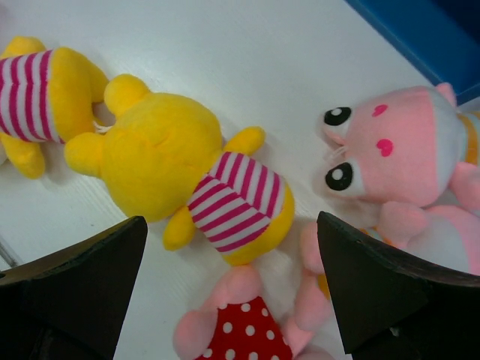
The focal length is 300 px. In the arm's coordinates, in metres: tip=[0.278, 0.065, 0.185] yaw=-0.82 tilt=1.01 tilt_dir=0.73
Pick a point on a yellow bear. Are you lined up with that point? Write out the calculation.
Yellow bear: at (162, 163)
Where the gripper would land if lowered straight down: (233, 221)
Offset right in the image ≈ -0.055 m
Offset up in the image ≈ 0.046 m
Image right, in the arm's axes = (cos(yaw), sin(yaw)) = (cos(-0.82), sin(-0.82)) = (0.682, -0.731)
Image up, in the arm's axes = (-sin(yaw), cos(yaw)) = (0.731, 0.682)
Move = offset right × image right + offset up × image up = -0.055 × (0.682, -0.731) + 0.046 × (0.731, 0.682) = (-0.004, 0.072) m
Target = tip + move = (0.278, 0.065) + (-0.004, 0.072) = (0.274, 0.137) m
Distance to move = √((-0.004)² + 0.072²) = 0.072 m
Lined up (within 0.02 m)? 0.072 ≥ 0.02, so no
